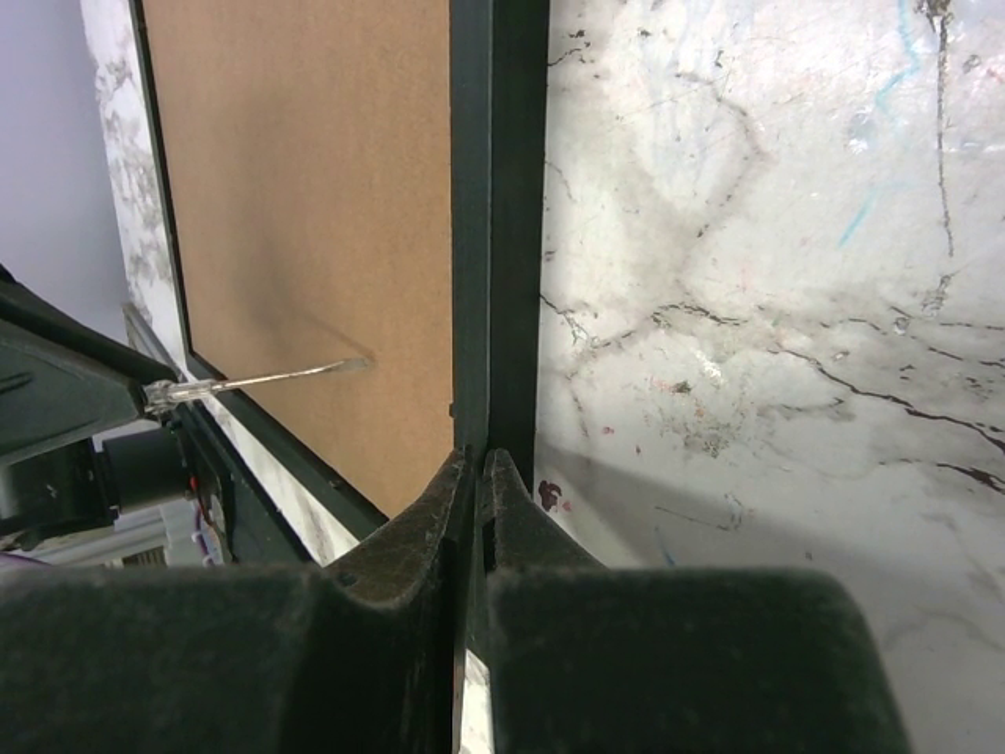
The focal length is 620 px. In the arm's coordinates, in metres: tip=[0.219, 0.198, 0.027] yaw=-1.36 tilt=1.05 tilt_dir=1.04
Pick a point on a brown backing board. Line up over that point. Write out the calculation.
Brown backing board: pixel (305, 118)
Going straight down, the gripper lands at: (532, 448)
Error right in the picture ≈ -0.099 m
Error up in the picture ≈ 0.092 m
Picture right, in the arm's axes = (cos(yaw), sin(yaw)) = (cos(-1.36), sin(-1.36)) = (0.209, -0.978)
Picture up, in the arm's axes = (-sin(yaw), cos(yaw)) = (0.978, 0.209)
Move = error right · picture right + error up · picture up = -0.099 · (0.209, -0.978) + 0.092 · (0.978, 0.209) = (0.069, 0.116) m
Target = tip + move = (0.219, 0.198) + (0.069, 0.116) = (0.288, 0.314) m
Length of the move = √(0.069² + 0.116²) = 0.135 m
Already lined up (within 0.02 m)? 0.135 ≥ 0.02, so no
